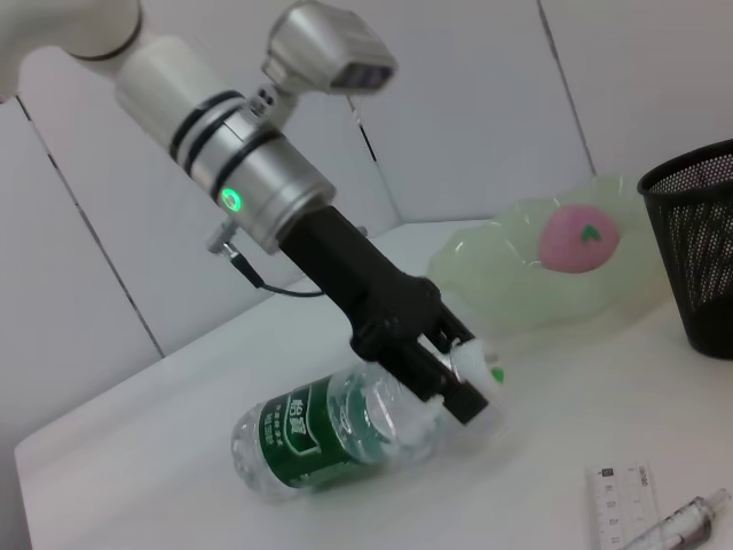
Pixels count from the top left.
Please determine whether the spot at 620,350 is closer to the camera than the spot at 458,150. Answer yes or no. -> yes
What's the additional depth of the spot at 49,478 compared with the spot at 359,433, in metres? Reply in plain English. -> The range offset of the spot at 49,478 beyond the spot at 359,433 is 0.270 meters.
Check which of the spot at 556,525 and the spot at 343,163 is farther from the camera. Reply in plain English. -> Of the pair the spot at 556,525 and the spot at 343,163, the one farther out is the spot at 343,163.
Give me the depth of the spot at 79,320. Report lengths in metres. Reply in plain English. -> The camera sees the spot at 79,320 at a depth of 0.870 meters.
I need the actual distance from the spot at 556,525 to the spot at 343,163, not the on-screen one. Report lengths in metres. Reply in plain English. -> The 3D distance between the spot at 556,525 and the spot at 343,163 comes to 0.765 meters.
